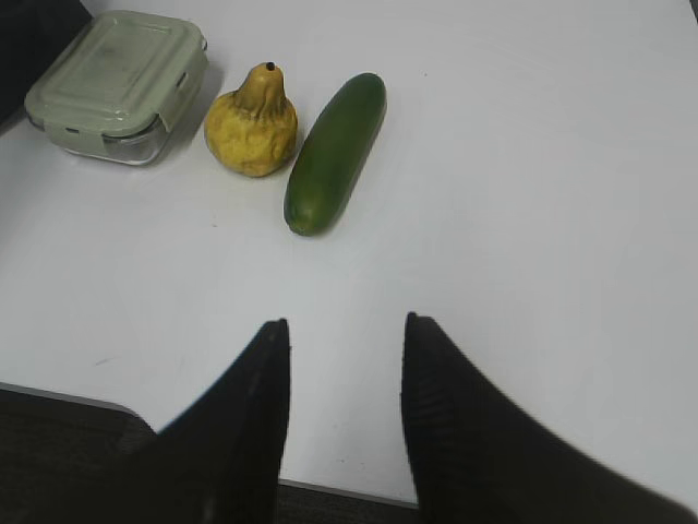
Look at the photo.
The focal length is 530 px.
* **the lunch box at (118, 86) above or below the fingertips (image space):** above
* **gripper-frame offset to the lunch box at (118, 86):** left by 16 centimetres, up by 1 centimetre, forward by 32 centimetres
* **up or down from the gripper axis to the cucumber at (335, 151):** down
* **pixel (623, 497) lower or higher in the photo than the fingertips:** lower
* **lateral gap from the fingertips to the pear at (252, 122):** left by 6 centimetres
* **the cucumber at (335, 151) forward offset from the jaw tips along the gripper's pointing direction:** 30 centimetres
